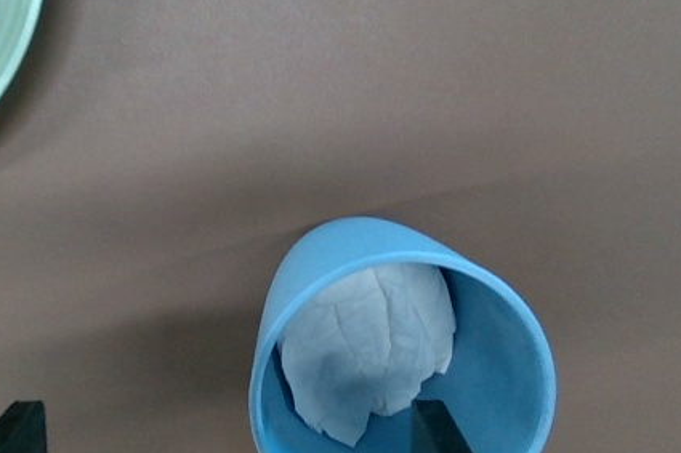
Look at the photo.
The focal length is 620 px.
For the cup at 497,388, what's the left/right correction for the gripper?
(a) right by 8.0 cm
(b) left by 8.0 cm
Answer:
(a) right by 8.0 cm
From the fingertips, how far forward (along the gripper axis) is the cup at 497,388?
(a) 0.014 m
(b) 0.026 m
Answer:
(b) 0.026 m
